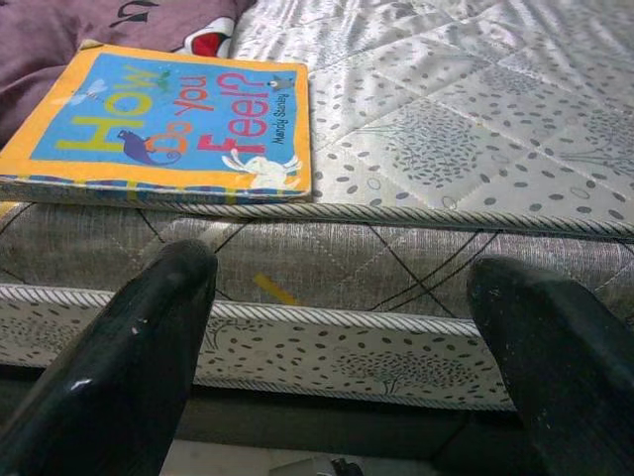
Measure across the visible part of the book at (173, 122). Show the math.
Actual span ≈ 18.6 cm
Opposite edges: (32, 112), (309, 133)
Span in the image = sqrt((309 - 32)^2 + (133 - 112)^2) = 278 px
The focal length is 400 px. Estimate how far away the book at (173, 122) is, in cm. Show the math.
Distance from the camera = focal length * actual span / span in the image = 400 * 18.6 / 278 = 26.8 cm
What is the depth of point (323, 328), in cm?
27.2
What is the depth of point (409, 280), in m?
0.242
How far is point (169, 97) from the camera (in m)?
0.298
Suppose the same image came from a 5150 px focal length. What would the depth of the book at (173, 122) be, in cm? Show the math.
Distance from the camera = focal length * actual span / span in the image = 5150 * 18.6 / 278 = 344.6 cm
